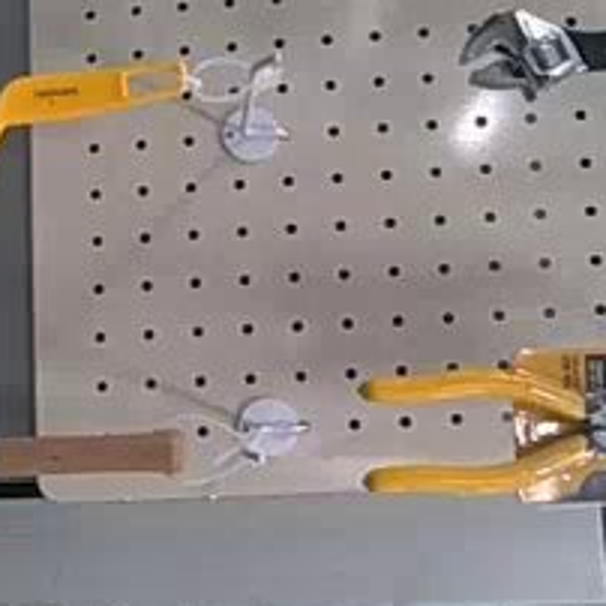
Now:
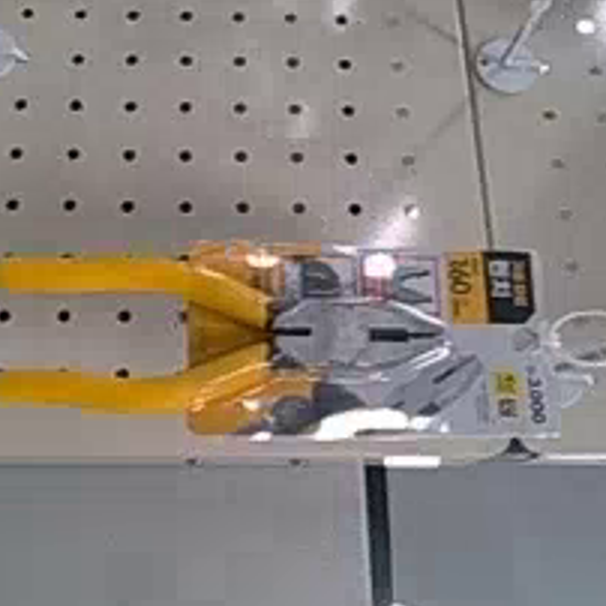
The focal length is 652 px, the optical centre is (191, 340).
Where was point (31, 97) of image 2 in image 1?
[296, 173]
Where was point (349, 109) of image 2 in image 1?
[586, 161]
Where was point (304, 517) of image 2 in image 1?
[549, 522]
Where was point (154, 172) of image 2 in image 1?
[414, 239]
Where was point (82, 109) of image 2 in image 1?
[343, 181]
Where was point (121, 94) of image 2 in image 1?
[377, 163]
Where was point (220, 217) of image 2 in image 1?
[476, 277]
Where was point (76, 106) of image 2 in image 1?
[337, 178]
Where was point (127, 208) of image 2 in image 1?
[393, 273]
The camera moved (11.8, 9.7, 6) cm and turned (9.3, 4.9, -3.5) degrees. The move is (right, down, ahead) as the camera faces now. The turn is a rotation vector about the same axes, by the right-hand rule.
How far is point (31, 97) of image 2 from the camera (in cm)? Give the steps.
Match in image 1: (296, 173)
Lens distortion: small
With the camera's turn undone = (296, 173) rotated by (-9.3, -4.9, 3.5) degrees = (244, 288)
Shift in x = 244 - 31 = 213 px
Pixels from centre = 244 - 191 = 53 px
Depth = (focal length * move right - pixels from centre * move ahead) / shift = (652 * 11.8 - 53 * 6) / 213 = (7693.6 - 318) / 213 = 7375.6 / 213 = 34.6 cm
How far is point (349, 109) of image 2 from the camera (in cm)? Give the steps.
Match in image 1: (586, 161)
Lens distortion: small
With the camera's turn undone = (586, 161) rotated by (-9.3, -4.9, 3.5) degrees = (510, 297)
Shift in y = 297 - 109 = 188 px
Pixels from centre = 297 - 340 = -43 px
Depth = (focal length * move down - pixels from centre * move ahead) / shift = (652 * 9.7 - (-43) * 6) / 188 = (6324.4 - (-258)) / 188 = 6582.4 / 188 = 35.0 cm
